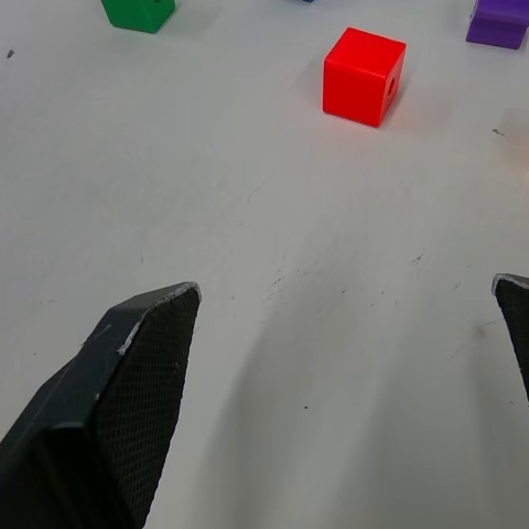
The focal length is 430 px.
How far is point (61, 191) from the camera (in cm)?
18.4
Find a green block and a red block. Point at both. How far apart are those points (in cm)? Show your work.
Green block: pixel (141, 15), depth ≈ 23.6 cm
Red block: pixel (364, 63), depth ≈ 18.8 cm
Offset across the image ≈ 12.7 cm
Depth offset = 23.6 − 18.8 = 4.8 cm
Total distance = √(offset across the image² + depth offset²) = √(12.7² + 4.8²) = 13.6 cm
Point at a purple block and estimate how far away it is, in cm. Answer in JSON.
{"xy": [500, 22], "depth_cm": 22.7}
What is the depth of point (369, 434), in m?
0.13
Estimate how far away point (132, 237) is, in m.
0.17
